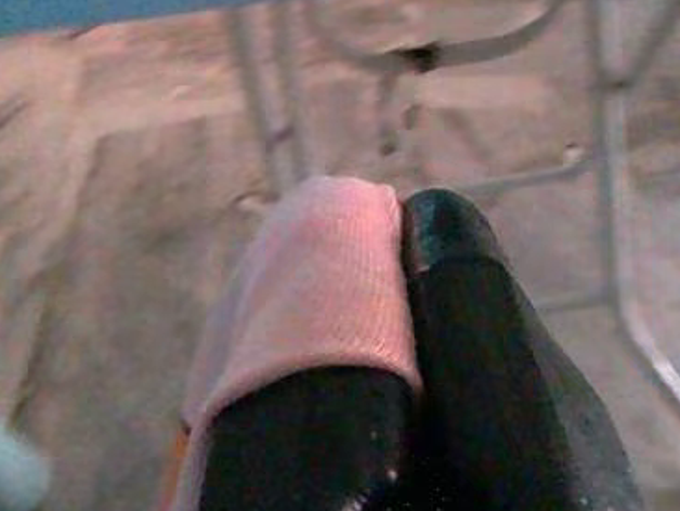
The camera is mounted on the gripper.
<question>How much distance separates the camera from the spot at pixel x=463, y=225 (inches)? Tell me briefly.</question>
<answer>Approximately 3.3 inches.</answer>
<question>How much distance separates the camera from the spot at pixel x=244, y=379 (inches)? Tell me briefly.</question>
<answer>Approximately 2.5 inches.</answer>
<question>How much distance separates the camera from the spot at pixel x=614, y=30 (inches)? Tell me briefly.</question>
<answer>Approximately 29.2 inches.</answer>
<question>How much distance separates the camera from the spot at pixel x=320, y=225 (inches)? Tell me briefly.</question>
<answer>Approximately 3.2 inches.</answer>
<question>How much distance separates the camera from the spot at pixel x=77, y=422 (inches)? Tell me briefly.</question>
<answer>Approximately 37.5 inches.</answer>
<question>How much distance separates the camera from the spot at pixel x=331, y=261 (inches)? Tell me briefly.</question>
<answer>Approximately 2.9 inches.</answer>
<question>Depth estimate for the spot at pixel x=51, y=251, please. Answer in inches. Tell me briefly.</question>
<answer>Somewhere near 46.2 inches.</answer>
